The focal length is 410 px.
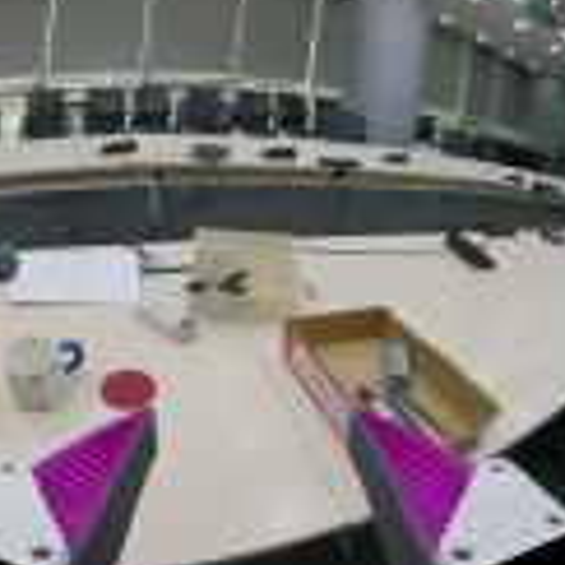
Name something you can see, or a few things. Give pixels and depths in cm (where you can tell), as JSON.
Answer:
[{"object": "pink cup", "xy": [43, 368]}, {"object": "cardboard box", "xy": [363, 358], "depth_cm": 74.2}, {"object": "long light table", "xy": [247, 442], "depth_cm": 54.0}]

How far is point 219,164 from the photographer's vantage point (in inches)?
79.27

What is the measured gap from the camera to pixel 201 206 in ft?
7.00

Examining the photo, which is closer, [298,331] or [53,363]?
[53,363]

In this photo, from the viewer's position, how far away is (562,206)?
3422 millimetres

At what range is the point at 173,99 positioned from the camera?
5175mm

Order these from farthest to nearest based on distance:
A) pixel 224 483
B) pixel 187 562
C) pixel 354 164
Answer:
pixel 354 164 > pixel 224 483 > pixel 187 562

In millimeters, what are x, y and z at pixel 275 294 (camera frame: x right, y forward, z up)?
(-14, 824, -24)

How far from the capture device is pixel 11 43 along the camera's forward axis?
3.49 metres

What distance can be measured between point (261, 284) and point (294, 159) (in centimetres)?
160.5

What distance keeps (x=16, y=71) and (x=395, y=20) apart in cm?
468.3

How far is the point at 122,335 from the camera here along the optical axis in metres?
0.70

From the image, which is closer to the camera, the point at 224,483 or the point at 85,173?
the point at 224,483

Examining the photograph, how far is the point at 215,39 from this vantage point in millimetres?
4978

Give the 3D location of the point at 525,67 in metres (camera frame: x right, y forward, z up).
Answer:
(6.562, 8.060, 5.518)

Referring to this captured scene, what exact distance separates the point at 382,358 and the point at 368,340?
0.06 meters

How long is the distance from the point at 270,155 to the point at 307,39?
185.38 inches

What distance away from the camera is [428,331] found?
2.804ft
